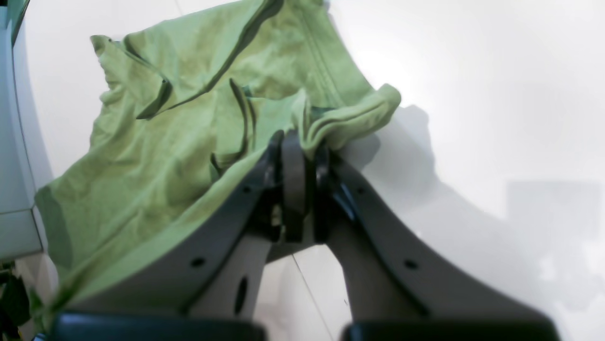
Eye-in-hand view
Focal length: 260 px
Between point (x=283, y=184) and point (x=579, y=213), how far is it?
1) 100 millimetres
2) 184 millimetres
2)
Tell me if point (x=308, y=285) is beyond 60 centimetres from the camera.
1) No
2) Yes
1)
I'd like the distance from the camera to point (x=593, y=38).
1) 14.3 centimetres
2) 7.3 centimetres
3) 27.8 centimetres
1)
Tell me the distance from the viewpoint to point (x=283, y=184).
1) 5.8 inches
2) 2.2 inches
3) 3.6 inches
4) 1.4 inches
3)
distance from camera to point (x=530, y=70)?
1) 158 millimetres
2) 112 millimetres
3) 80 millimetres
1)
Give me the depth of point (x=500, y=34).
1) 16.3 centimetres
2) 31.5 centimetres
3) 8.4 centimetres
1)
